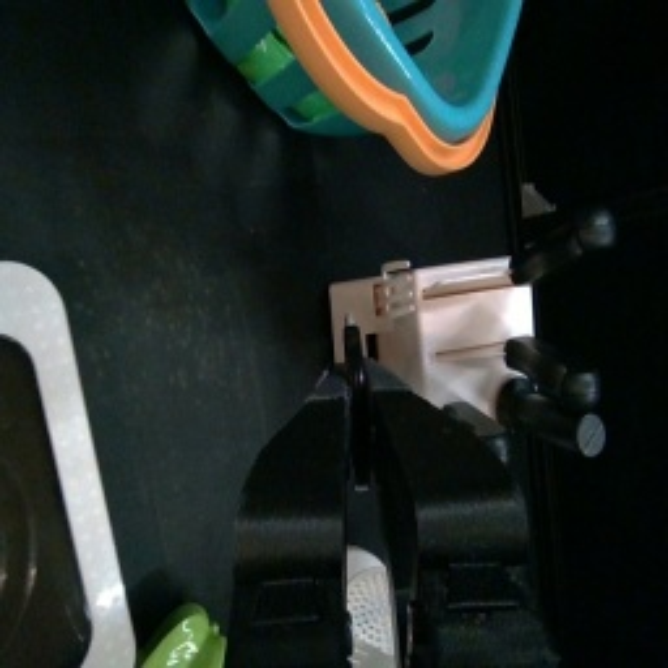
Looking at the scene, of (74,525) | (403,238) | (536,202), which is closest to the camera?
(74,525)

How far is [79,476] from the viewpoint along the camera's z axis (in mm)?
195

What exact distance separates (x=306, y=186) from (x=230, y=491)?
16.0 centimetres

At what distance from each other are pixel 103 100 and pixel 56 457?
0.445 ft

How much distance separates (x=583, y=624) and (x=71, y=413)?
1.942 feet

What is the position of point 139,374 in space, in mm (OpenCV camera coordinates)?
(-102, 16, 215)

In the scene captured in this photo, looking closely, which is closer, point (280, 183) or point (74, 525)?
point (74, 525)

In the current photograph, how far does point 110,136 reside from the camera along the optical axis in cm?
21.1

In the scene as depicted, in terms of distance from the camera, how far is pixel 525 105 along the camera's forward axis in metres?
0.448

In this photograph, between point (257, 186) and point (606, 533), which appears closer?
point (257, 186)

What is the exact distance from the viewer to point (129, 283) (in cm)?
21.4

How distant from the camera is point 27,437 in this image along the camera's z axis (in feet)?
0.608

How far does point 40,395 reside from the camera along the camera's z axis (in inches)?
7.42

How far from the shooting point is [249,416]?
0.254 meters

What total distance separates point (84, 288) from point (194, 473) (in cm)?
9.3

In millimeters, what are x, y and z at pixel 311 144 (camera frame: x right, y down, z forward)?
(-15, -102, 291)

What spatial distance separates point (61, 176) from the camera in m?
0.196
